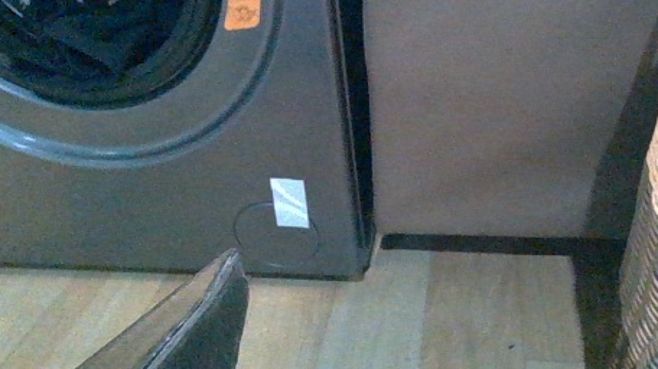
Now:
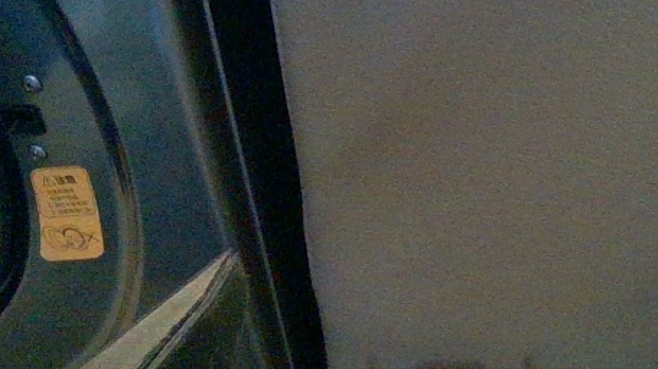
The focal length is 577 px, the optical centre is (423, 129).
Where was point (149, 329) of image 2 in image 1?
on the gripper
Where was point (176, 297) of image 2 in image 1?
on the gripper
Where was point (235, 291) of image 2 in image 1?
on the gripper
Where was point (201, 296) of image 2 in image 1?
on the gripper
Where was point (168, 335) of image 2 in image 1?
on the gripper
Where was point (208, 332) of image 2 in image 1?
on the gripper
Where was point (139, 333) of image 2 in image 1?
on the gripper
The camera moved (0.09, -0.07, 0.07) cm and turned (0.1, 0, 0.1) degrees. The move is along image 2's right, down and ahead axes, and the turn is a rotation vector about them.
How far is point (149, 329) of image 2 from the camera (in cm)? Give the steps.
In image 1: it moves with the camera, so can't triangulate
Estimated depth ≈ 7.8 cm
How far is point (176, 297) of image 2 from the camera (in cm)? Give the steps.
In image 1: it moves with the camera, so can't triangulate
Estimated depth ≈ 8.5 cm
